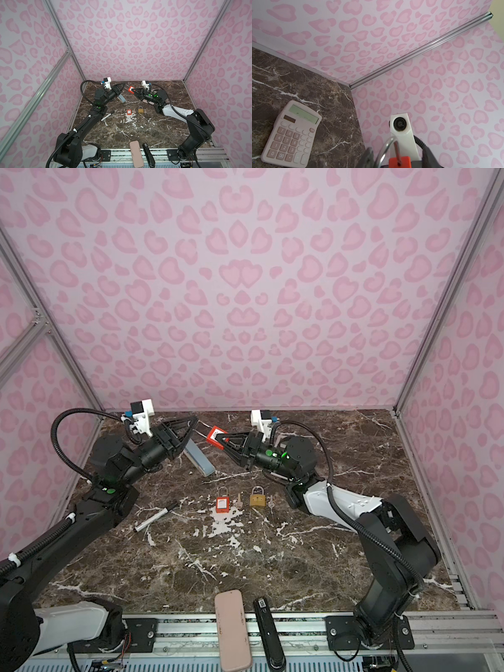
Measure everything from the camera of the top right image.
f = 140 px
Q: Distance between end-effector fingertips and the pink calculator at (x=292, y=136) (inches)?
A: 16.0 inches.
